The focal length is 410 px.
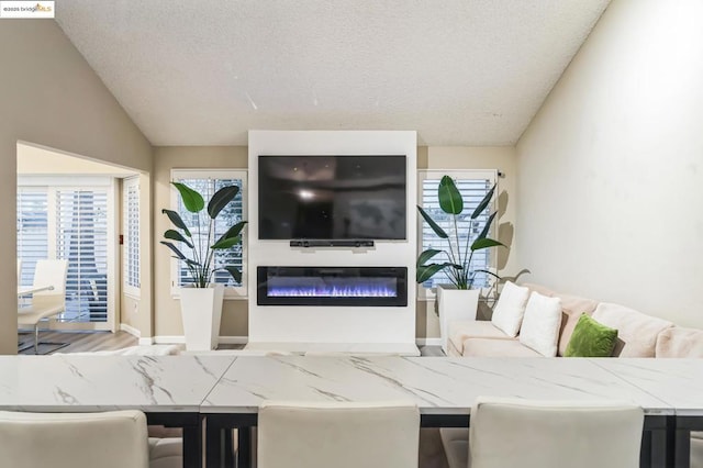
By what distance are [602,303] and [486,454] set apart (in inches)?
95.2

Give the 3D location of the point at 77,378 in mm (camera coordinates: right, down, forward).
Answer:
(-875, 461, 1298)

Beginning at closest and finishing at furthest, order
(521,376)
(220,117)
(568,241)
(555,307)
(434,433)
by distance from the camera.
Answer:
(521,376) < (434,433) < (555,307) < (568,241) < (220,117)

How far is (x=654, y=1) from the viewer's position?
2.73 metres

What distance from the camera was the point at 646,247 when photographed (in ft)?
9.18

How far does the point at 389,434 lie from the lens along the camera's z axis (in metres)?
1.02

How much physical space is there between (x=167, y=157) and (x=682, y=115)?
4961 mm

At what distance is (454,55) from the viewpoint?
12.1 feet

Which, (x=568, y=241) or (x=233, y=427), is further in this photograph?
(x=568, y=241)

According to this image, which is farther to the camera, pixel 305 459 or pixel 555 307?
pixel 555 307

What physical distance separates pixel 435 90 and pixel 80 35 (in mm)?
3264

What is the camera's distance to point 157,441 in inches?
56.2

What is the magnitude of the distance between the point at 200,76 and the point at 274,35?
920mm

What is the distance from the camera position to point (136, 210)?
523 centimetres

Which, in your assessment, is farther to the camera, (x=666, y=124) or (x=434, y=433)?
(x=666, y=124)

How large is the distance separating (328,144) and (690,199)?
10.7ft

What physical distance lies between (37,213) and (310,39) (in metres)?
4.53

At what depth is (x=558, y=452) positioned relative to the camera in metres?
1.03

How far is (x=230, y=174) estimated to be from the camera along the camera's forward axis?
4.96 m

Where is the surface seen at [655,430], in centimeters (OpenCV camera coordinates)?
(84, 54, 112)

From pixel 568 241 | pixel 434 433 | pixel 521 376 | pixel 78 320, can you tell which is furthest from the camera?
pixel 78 320

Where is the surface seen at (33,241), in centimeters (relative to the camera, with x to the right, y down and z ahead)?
(-425, 10, 543)

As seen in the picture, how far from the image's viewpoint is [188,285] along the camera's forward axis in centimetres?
483
